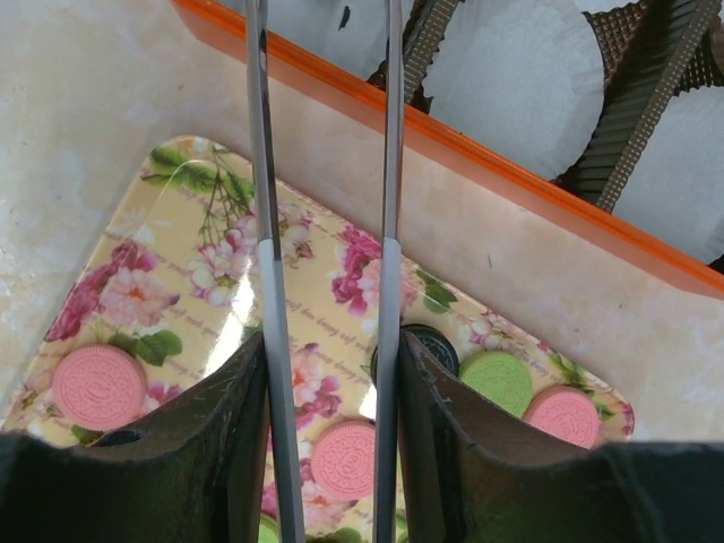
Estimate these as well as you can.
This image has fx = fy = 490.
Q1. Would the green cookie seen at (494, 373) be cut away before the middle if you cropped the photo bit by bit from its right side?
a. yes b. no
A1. a

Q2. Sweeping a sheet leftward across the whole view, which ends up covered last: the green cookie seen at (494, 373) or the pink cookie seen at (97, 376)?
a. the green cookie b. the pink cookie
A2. b

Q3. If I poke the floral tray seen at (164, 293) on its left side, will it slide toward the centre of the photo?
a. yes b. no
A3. a

